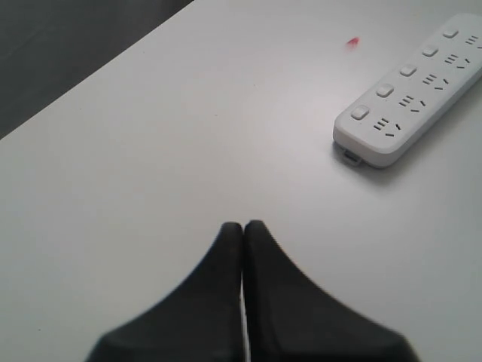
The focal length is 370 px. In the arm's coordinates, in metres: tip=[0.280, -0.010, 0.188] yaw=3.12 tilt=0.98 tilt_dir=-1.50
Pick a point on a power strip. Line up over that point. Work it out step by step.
Power strip: pixel (375, 130)
Going straight down, the gripper lands: below the image
Offset right in the image ≈ 0.110 m
Offset up in the image ≈ 0.199 m
Image right, in the arm's axes = (cos(yaw), sin(yaw)) = (cos(3.12), sin(3.12)) = (-1.000, 0.022)
Image up, in the arm's axes = (-sin(yaw), cos(yaw)) = (-0.022, -1.000)
Move = offset right * image right + offset up * image up = 0.110 * (-1.000, 0.022) + 0.199 * (-0.022, -1.000) = (-0.114, -0.197) m
Target = tip + move = (0.280, -0.010) + (-0.114, -0.197) = (0.166, -0.207) m
Distance to move = sqrt((-0.114)^2 + (-0.197)^2) = 0.228 m
Lined up already (within 0.02 m)? 0.228 >= 0.02, so no
